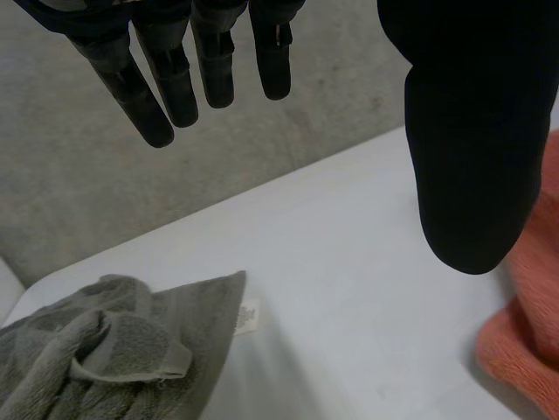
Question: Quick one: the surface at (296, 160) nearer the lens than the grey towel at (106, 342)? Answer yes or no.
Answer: No.

